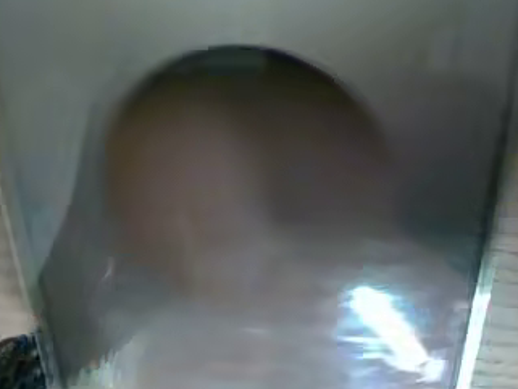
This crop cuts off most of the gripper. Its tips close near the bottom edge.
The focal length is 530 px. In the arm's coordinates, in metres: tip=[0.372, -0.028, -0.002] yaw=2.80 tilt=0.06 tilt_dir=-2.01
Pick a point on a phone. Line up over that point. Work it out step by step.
Phone: pixel (263, 218)
Going straight down, the gripper lands at: (310, 339)
Gap right in the picture ≈ -0.008 m
Gap up in the picture ≈ 0.027 m
Picture right, in the arm's axes = (cos(yaw), sin(yaw)) = (cos(2.80), sin(2.80)) = (-0.942, 0.335)
Picture up, in the arm's axes = (-sin(yaw), cos(yaw)) = (-0.335, -0.942)
Move = gap right * picture right + gap up * picture up = -0.008 * (-0.942, 0.335) + 0.027 * (-0.335, -0.942) = (-0.002, -0.028) m
Goal = tip + move = (0.372, -0.028) + (-0.002, -0.028) = (0.370, -0.056) m
Length of the move = sqrt((-0.002)^2 + (-0.028)^2) = 0.028 m
Lined up to begin with (within 0.02 m)? 0.028 >= 0.02, so no
